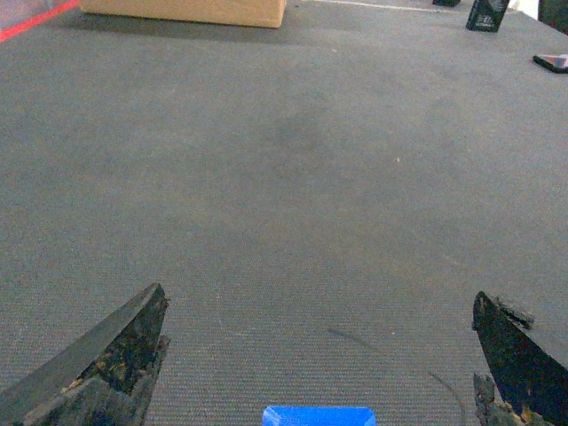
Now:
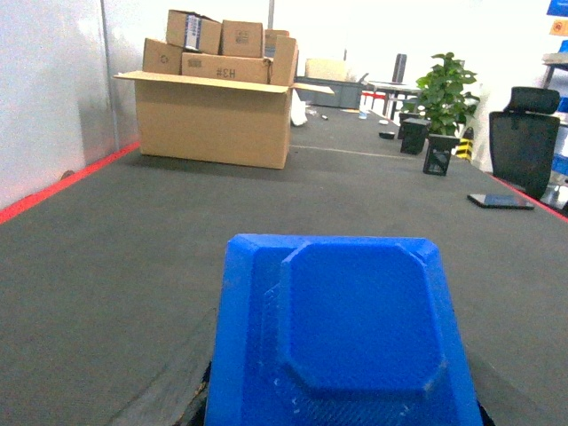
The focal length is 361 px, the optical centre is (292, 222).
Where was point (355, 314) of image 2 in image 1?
out of view
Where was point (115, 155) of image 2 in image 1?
[43, 16]
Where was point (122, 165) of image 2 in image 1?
[51, 29]
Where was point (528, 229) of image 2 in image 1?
out of view
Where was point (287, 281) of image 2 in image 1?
moved
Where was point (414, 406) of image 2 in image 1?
out of view
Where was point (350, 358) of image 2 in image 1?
out of view
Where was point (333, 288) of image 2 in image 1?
moved
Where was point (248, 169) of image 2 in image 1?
[231, 30]
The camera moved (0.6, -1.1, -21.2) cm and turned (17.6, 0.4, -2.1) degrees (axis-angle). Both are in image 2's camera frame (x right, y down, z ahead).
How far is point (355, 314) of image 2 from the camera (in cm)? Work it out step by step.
Match in image 1: out of view, so can't triangulate
Depth by eye: about 6.4 cm
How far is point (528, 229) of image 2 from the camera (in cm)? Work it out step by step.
Match in image 1: out of view, so can't triangulate
Depth by eye: about 88.2 cm
